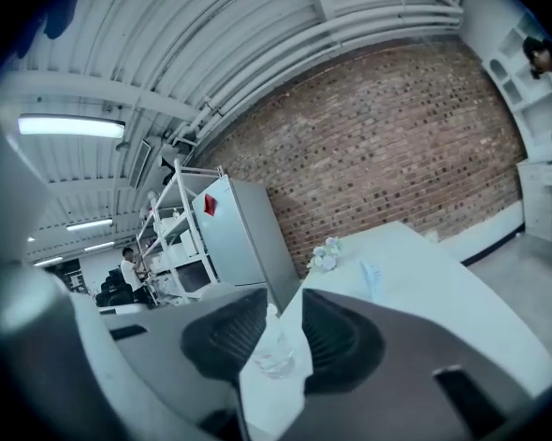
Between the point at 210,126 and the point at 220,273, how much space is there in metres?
1.722

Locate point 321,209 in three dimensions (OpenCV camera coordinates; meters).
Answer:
(0.437, -0.103, 1.316)

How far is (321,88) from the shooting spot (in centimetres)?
108.6

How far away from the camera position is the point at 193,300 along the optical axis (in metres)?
1.803

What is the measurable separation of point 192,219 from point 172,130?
163.6 cm

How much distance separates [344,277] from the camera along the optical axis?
52.9cm

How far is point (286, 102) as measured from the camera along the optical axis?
1.282m

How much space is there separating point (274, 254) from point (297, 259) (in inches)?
16.08

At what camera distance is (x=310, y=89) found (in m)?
1.139

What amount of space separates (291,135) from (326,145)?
392 millimetres

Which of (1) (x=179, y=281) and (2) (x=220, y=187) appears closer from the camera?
(2) (x=220, y=187)

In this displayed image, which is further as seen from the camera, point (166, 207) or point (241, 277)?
point (166, 207)

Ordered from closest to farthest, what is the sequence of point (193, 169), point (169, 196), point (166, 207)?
point (193, 169)
point (169, 196)
point (166, 207)

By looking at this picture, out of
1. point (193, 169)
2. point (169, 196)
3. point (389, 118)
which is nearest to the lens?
point (389, 118)

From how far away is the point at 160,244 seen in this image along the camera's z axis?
192.4 cm

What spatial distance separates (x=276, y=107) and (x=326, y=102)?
1.869 ft

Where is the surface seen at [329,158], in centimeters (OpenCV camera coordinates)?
(49.9, -58.5, 120.0)

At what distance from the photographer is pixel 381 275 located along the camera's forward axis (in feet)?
1.391

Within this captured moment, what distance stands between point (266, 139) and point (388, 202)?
1413 millimetres

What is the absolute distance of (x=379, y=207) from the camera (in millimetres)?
1066

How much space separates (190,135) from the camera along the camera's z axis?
161.6 centimetres

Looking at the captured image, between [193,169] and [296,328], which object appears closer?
[296,328]

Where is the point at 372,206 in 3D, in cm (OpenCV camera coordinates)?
(85.8, -12.7, 109.1)
